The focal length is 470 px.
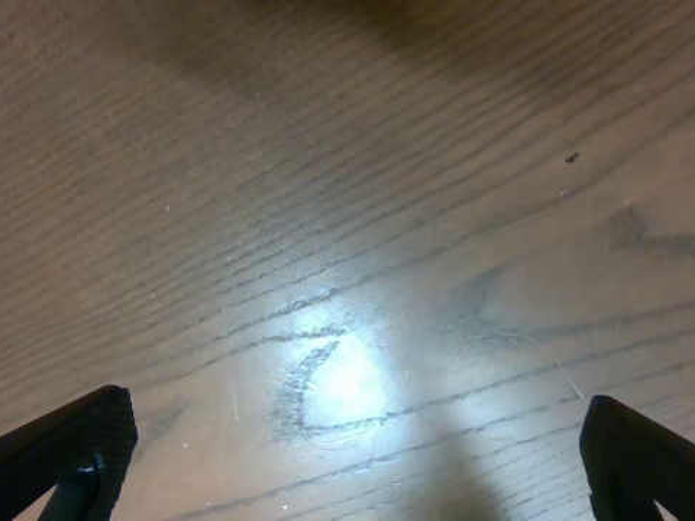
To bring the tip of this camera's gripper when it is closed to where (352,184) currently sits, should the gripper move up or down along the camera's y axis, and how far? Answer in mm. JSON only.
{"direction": "up", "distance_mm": 65}

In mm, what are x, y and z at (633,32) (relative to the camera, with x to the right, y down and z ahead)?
(102, -82, 165)

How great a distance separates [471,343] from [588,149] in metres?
0.093

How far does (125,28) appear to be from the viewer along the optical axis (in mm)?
170

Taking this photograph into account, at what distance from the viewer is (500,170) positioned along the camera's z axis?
0.599ft

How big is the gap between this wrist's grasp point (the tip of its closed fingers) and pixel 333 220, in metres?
0.109

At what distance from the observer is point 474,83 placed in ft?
0.566

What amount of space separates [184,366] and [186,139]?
0.335 feet

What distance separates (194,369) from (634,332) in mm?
197

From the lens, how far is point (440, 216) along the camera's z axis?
0.621ft

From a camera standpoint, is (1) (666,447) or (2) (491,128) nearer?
(1) (666,447)

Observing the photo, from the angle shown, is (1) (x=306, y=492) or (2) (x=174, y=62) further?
(1) (x=306, y=492)

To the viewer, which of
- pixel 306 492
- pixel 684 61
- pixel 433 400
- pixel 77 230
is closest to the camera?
pixel 684 61

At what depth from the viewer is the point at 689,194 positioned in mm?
183

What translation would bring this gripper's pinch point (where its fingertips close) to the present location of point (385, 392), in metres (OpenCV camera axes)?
(0.017, 0.027, 0.122)

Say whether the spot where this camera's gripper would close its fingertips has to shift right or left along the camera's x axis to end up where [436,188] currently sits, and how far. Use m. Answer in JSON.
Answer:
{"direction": "right", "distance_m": 0.035}

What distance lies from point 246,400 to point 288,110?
132 mm

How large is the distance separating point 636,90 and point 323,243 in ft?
0.432

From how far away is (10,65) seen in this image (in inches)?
6.90

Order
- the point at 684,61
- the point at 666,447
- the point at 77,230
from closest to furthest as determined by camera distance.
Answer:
the point at 666,447 < the point at 684,61 < the point at 77,230

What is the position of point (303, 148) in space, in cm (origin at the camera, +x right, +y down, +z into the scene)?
(-1.7, -4.4, 18.2)

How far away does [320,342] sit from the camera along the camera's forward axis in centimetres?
20.9

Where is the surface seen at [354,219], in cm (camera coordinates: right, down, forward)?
(0.3, -1.7, 19.1)

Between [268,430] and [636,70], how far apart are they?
0.216m

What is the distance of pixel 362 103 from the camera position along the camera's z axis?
176 mm

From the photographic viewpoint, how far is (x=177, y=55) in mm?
172
